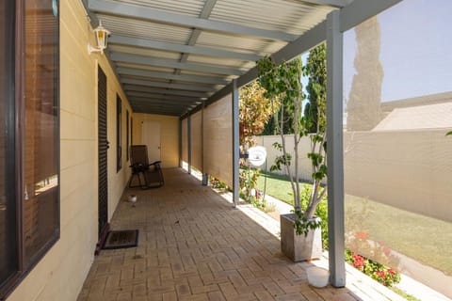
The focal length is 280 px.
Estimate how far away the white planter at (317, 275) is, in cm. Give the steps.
Edges: (306, 275), (329, 275)
Real size ≈ 20.2 cm
Size in pixels = 329 - 306 = 23 px
Depth = focal length · real size / size in pixels = 280 · 20.2 / 23 = 245.9 cm
